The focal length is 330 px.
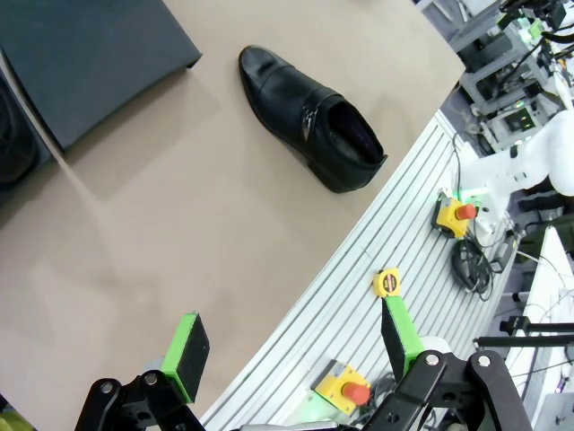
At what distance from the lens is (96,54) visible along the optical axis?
1.003ft

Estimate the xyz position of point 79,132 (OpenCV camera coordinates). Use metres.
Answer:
(-0.235, -0.100, 0.303)

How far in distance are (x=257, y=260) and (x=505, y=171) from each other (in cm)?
66.1

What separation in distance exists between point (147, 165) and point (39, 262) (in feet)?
0.621

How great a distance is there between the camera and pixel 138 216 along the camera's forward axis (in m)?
0.375

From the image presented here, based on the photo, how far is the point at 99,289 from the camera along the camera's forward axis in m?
0.340

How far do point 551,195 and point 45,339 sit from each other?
310.6 cm

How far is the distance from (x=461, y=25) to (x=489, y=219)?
278.7 centimetres

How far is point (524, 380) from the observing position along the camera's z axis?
0.699 metres

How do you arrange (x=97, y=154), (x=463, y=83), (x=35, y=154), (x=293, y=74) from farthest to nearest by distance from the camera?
(x=463, y=83)
(x=293, y=74)
(x=97, y=154)
(x=35, y=154)

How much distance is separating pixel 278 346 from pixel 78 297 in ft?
1.172

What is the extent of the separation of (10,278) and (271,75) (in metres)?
0.451

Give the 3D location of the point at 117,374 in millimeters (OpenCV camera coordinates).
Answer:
(-209, 187, 328)

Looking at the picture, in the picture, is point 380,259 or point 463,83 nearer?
point 380,259

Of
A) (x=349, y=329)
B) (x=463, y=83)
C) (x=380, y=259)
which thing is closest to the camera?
(x=349, y=329)

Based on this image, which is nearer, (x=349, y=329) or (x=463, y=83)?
(x=349, y=329)

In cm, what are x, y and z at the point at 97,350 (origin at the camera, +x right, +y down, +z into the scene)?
(-23.2, 15.6, 32.4)

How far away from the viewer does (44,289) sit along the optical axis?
1.013ft

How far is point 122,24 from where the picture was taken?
1.045ft

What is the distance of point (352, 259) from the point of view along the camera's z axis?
0.655 m

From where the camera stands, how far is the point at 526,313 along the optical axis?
76.3cm

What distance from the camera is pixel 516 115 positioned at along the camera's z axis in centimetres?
213.2

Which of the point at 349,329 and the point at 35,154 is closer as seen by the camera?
the point at 35,154
